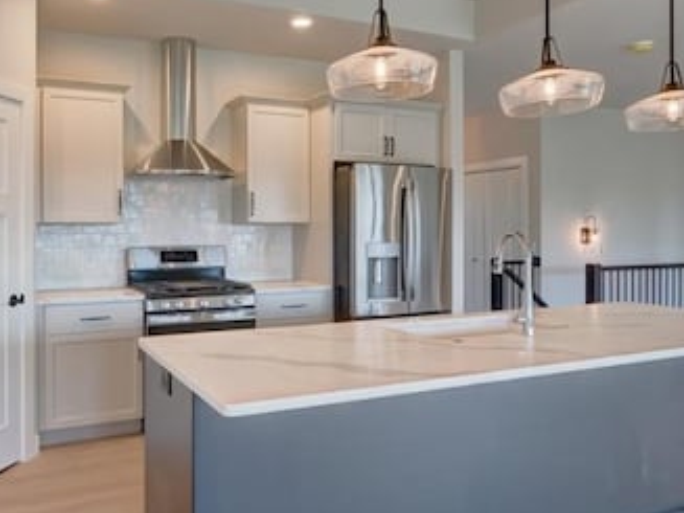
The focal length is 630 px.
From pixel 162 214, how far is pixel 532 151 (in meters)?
4.43

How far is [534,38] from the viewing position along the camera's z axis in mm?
4588

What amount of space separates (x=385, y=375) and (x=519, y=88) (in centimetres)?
158

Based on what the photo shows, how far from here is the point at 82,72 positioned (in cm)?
419

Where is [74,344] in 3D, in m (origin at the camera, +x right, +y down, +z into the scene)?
(-1.60, 0.53, 3.60)

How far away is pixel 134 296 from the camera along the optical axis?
3.75m

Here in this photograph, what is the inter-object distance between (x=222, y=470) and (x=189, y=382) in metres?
0.28

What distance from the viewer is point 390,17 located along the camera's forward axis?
426 cm

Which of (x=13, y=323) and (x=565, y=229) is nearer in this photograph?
(x=13, y=323)

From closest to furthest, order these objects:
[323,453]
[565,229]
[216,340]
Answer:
[323,453], [216,340], [565,229]

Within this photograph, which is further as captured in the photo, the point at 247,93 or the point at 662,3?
the point at 247,93

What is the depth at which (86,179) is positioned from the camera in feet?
12.7

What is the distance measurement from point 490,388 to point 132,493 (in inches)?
72.6

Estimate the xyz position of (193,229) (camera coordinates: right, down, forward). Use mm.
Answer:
(-1112, -201, 4564)

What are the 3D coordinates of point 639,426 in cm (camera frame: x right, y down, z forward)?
(115, 67, 256)

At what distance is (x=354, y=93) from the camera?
2625 mm

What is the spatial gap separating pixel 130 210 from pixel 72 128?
2.42 ft

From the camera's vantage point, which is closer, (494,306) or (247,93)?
(247,93)

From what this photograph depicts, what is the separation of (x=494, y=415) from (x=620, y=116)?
6306mm

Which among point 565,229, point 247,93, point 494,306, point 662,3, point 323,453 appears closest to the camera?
point 323,453

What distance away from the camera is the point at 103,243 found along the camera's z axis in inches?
168

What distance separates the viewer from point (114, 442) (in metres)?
3.68

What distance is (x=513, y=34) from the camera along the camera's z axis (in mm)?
4506
